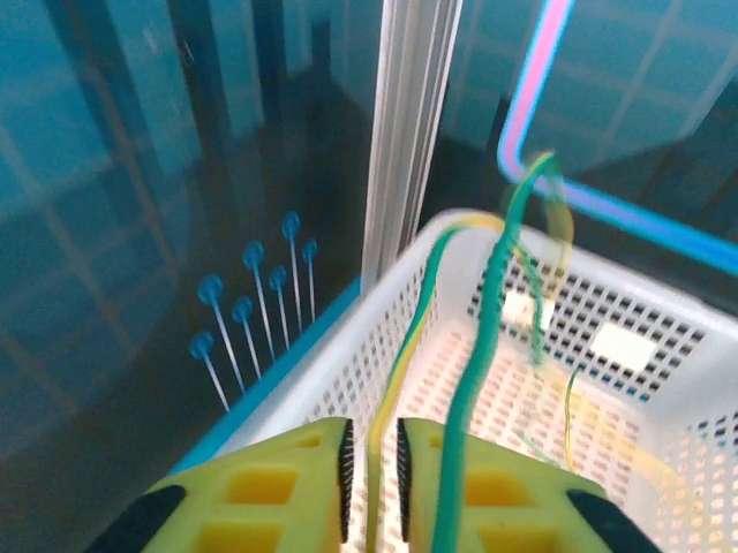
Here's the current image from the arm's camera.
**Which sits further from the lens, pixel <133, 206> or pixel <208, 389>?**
Pixel <208, 389>.

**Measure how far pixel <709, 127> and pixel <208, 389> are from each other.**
Roughly 361 mm.

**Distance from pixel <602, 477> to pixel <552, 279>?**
Roughly 153 mm.

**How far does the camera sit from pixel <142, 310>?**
Roughly 230 mm.

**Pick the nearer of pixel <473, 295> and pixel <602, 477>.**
Pixel <602, 477>.

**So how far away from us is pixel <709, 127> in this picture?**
Roughly 260 mm.

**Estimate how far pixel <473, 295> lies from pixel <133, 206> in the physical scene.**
Roughly 287 mm.

